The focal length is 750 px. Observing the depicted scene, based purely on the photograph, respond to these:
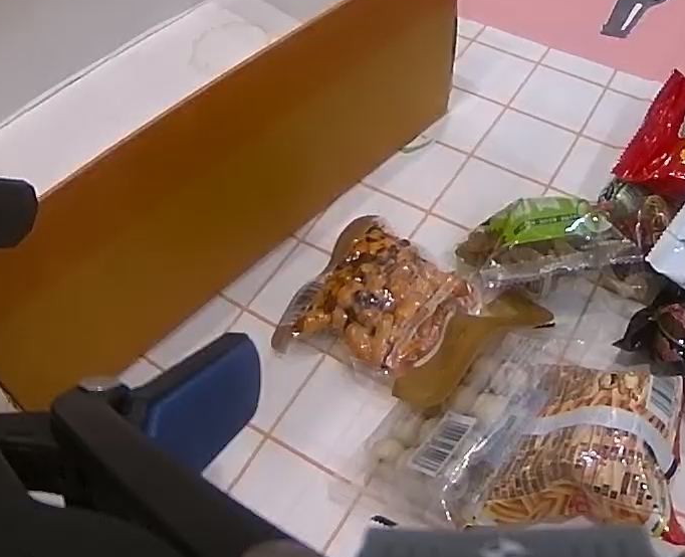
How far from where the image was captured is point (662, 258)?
0.33 metres

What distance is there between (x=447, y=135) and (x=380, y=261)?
0.12 metres

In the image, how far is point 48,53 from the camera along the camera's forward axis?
0.45 meters

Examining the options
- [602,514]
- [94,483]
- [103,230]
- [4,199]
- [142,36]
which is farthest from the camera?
[142,36]

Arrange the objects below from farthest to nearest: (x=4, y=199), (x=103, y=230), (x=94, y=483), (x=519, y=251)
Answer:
(x=519, y=251), (x=103, y=230), (x=4, y=199), (x=94, y=483)

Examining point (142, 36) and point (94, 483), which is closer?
point (94, 483)

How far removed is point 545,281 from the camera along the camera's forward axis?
34.0 centimetres

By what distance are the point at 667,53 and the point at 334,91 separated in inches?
10.33

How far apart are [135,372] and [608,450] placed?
0.22 meters

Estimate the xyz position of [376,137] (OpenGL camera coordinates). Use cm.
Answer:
(1.8, 7.6, -40.3)

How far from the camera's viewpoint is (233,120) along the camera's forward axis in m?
0.31

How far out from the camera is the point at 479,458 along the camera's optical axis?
11.24 inches

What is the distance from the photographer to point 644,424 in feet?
0.88

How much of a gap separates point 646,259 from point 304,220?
0.576 feet

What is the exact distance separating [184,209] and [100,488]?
0.25 meters

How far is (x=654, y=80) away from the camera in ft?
1.49

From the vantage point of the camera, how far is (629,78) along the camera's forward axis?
1.491 ft

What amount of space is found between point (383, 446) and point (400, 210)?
0.14m

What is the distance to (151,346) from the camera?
36.1 centimetres

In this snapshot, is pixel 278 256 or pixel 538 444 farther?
pixel 278 256

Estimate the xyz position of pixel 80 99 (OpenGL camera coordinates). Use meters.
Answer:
(-0.177, 0.111, -0.470)

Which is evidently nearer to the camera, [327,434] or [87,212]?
[87,212]

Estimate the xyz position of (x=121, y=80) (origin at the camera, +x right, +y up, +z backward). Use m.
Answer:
(-0.151, 0.125, -0.478)
